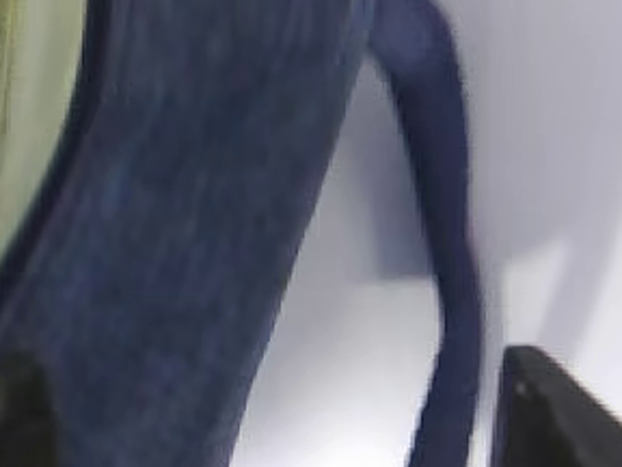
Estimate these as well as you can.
| farther from lens, pixel 39,437 or pixel 426,145 | pixel 426,145 |
| estimated depth of pixel 370,89 | 26.3 cm |
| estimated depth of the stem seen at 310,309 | stem not visible |
